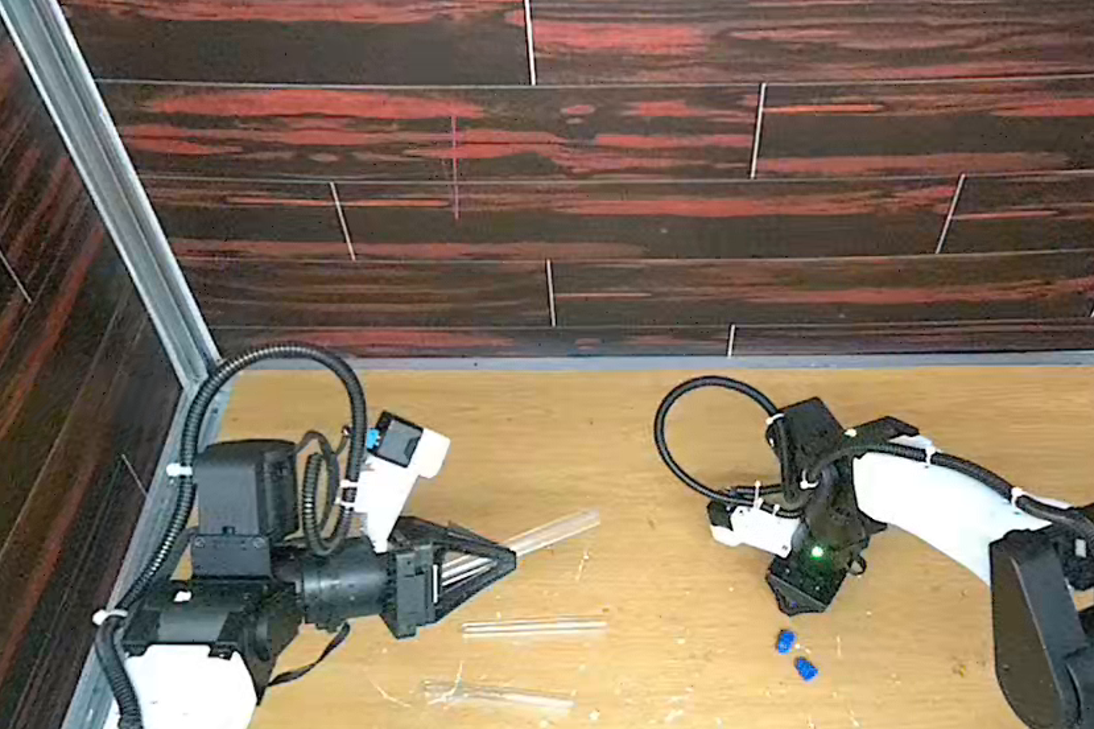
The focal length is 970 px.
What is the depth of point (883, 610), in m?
0.995
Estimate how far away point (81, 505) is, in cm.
99.3
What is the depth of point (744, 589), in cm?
101.2
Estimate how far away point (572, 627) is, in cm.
97.6
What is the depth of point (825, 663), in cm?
96.1
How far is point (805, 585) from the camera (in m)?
0.903
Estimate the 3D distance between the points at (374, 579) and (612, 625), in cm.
37.5
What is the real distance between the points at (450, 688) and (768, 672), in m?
0.311
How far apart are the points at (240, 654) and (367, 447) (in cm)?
17.1
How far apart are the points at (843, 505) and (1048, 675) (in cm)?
23.5
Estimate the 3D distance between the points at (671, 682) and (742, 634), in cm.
9.0
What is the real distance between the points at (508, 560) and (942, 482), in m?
0.317
